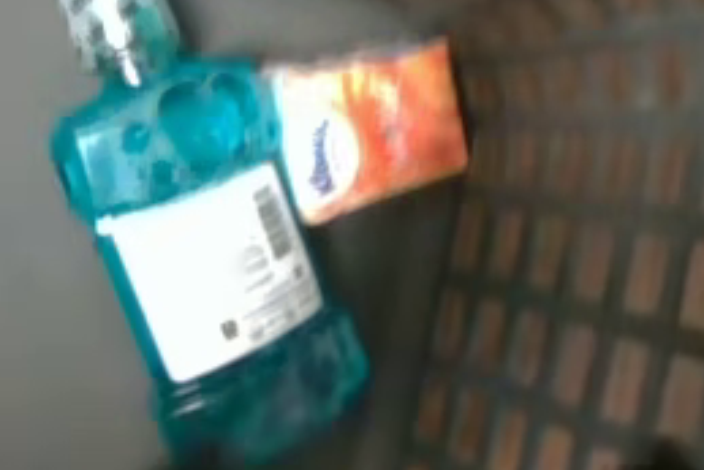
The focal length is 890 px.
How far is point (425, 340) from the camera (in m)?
0.366
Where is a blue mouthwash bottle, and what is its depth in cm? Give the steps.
Pixel: (167, 148)
Endpoints: (96, 240), (281, 166)
Span in pixels = √((281 − 96)² + (240 − 166)²) = 199 px
Physical span ≈ 6.5 cm
Distance from the camera = focal length × physical span ÷ span in pixels = 890 × 6.5 ÷ 199 = 29.1 cm
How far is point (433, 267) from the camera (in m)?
0.363
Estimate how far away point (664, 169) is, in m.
0.279
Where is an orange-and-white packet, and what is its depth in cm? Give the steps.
Pixel: (373, 131)
Endpoints: (356, 55), (383, 197)
Span in pixels = √((383 − 356)² + (197 − 55)²) = 145 px
Physical span ≈ 5.4 cm
Distance from the camera = focal length × physical span ÷ span in pixels = 890 × 5.4 ÷ 145 = 33.1 cm
